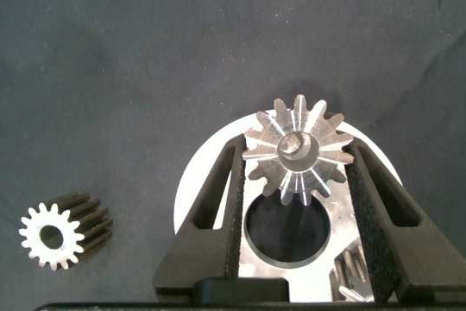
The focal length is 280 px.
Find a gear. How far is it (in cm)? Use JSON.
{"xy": [297, 152], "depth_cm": 10.7}
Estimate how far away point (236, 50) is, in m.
0.160
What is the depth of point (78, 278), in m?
0.194
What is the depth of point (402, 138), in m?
0.156
